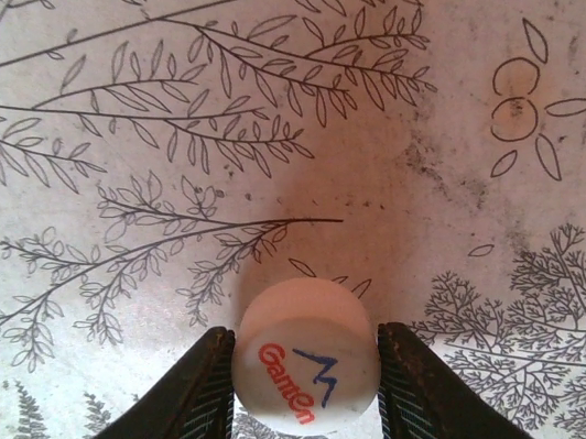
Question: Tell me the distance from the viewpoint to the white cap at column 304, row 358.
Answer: 8.5 centimeters

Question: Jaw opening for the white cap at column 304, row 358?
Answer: 3.0 centimeters

